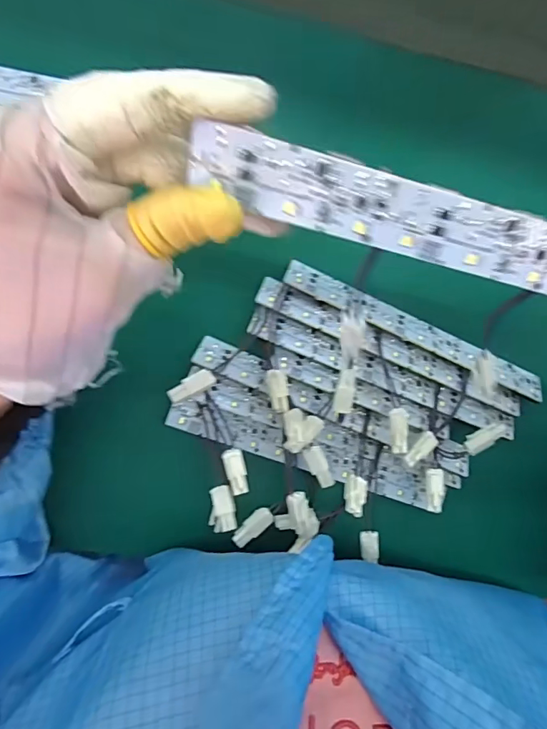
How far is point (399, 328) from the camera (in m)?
0.32
